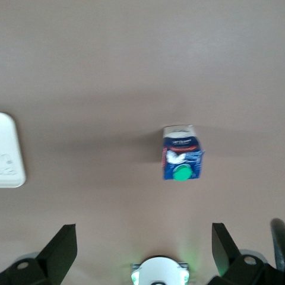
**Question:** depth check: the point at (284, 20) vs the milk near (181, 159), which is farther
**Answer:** The point at (284, 20).

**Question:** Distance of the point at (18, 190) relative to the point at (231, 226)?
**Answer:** 26.1 inches.

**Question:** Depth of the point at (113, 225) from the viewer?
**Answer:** 28.7 inches.

